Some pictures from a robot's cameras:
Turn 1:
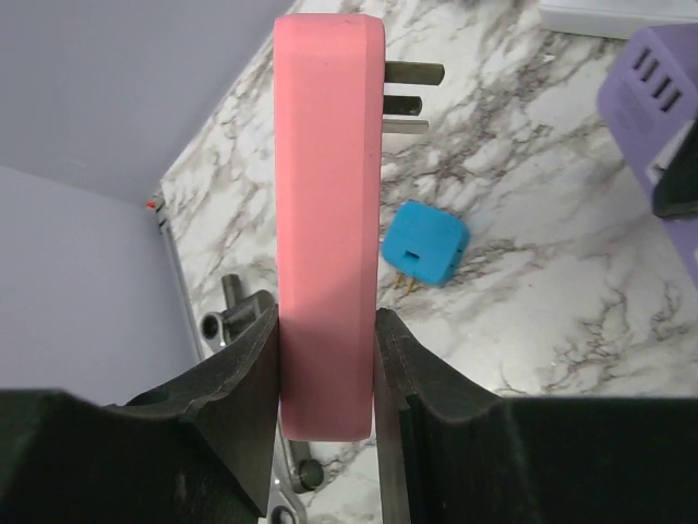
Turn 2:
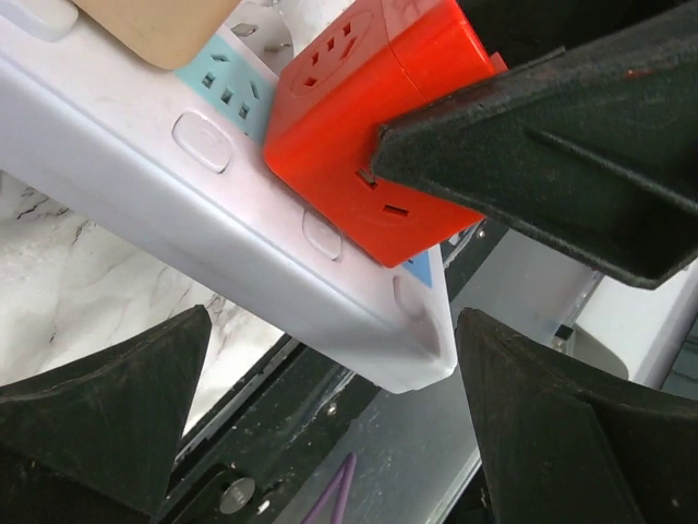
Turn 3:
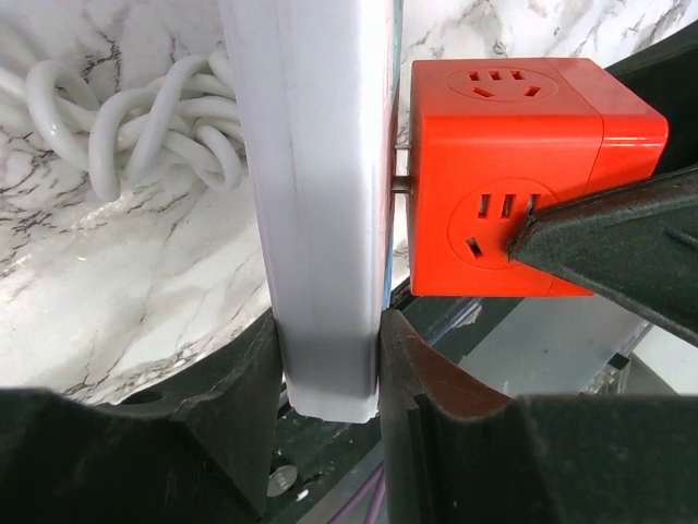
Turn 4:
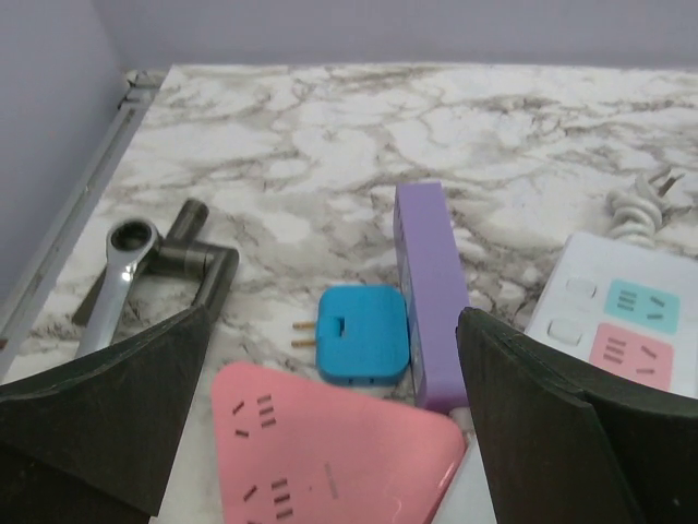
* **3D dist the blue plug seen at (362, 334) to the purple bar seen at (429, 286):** 51 mm
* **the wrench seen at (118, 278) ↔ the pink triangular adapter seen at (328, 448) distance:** 171 mm
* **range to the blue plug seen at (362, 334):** 263 mm
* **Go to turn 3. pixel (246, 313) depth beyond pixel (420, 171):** 153 mm
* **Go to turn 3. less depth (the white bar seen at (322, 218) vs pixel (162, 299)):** the white bar seen at (322, 218)
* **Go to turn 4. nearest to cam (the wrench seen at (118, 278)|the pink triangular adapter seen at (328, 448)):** the pink triangular adapter
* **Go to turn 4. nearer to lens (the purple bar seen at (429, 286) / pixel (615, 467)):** pixel (615, 467)
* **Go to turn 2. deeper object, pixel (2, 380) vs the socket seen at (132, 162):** pixel (2, 380)
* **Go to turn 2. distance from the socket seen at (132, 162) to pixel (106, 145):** 6 mm
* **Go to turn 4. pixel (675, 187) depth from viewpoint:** 372 mm
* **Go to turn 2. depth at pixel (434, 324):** 156 mm
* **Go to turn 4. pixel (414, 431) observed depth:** 198 mm
